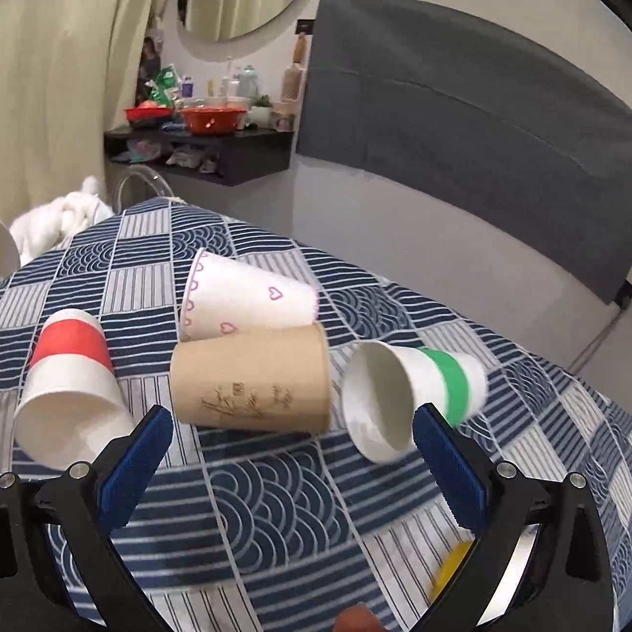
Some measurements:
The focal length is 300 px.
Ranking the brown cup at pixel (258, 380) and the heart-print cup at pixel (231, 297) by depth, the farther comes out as the heart-print cup.
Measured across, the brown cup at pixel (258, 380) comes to 5.4cm.
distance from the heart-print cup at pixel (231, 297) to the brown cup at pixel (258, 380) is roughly 6.5cm
